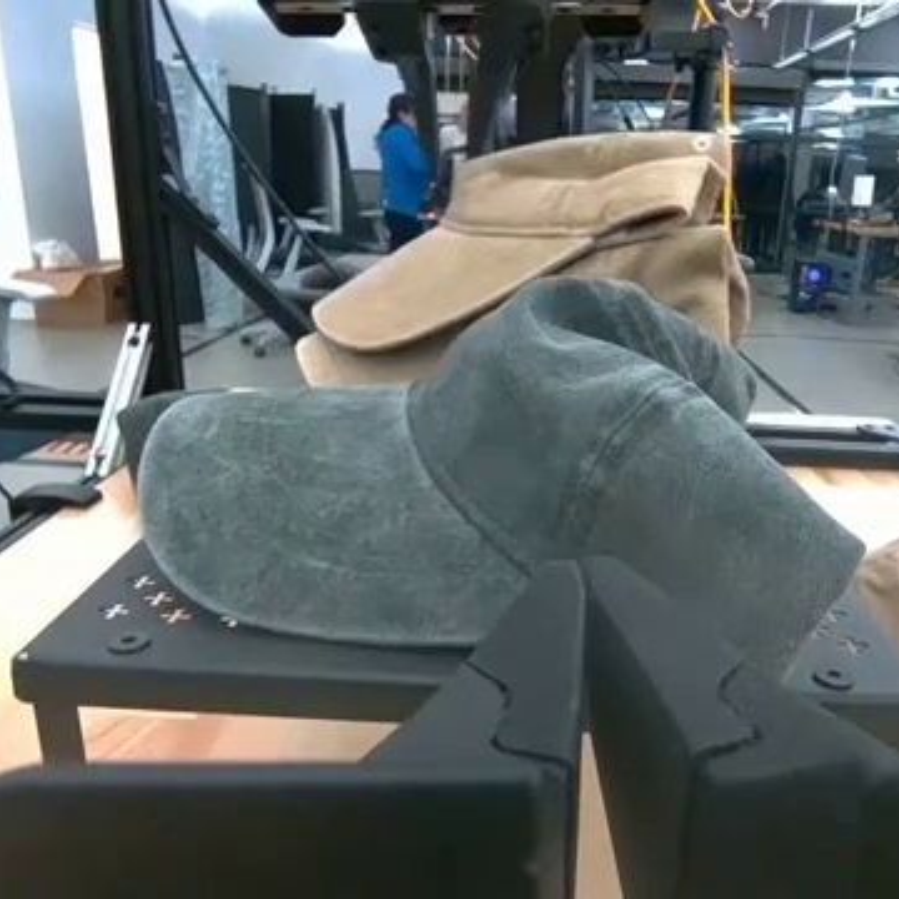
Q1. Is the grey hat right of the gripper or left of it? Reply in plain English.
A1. I'm going with left.

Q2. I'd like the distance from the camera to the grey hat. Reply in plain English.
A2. Maybe 21.3 centimeters.

